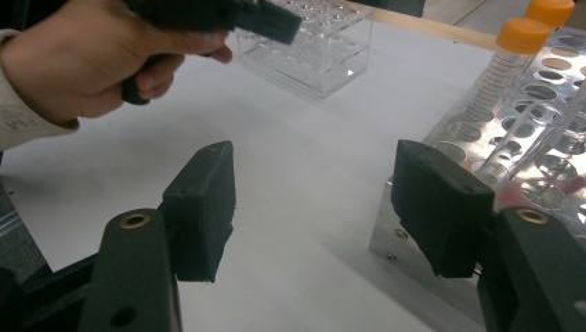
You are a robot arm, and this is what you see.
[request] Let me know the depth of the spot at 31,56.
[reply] approx. 18.6cm
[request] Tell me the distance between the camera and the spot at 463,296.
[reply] approx. 17.0cm
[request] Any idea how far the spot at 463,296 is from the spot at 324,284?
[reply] approx. 8.1cm
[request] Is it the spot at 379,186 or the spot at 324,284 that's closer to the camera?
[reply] the spot at 324,284
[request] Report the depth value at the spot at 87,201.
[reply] approx. 25.3cm
